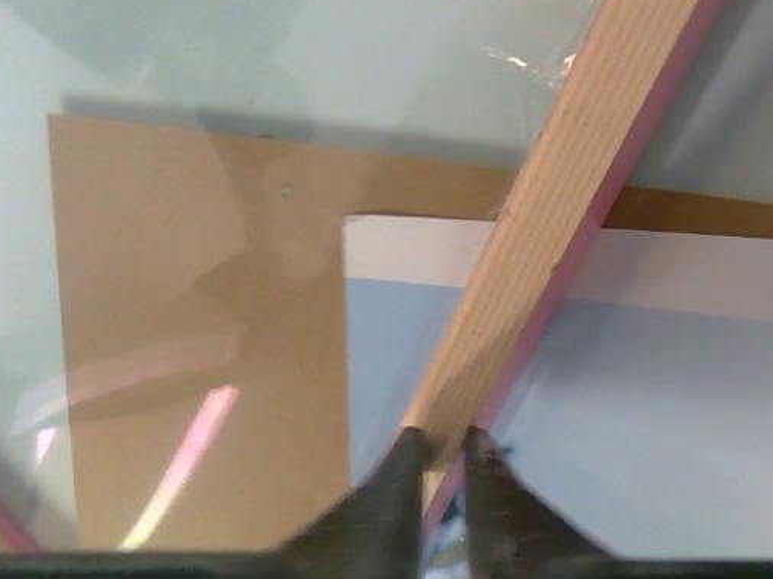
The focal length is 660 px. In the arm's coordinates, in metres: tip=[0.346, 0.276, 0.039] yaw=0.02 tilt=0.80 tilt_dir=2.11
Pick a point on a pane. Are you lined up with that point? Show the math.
Pane: at (85, 286)
Where the gripper would land, going straight down: (482, 417)
Offset right in the image ≈ -0.148 m
Offset up in the image ≈ 0.027 m
Image right, in the arm's axes = (cos(yaw), sin(yaw)) = (cos(0.02), sin(0.02)) = (1.000, 0.020)
Image up, in the arm's axes = (-sin(yaw), cos(yaw)) = (-0.020, 1.000)
Move = offset right · image right + offset up · image up = -0.148 · (1.000, 0.020) + 0.027 · (-0.020, 1.000) = (-0.149, 0.024) m
Goal = tip + move = (0.346, 0.276) + (-0.149, 0.024) = (0.197, 0.300) m
Distance to move = √((-0.149)² + 0.024²) = 0.151 m
Lined up (within 0.02 m)? 0.151 ≥ 0.02, so no
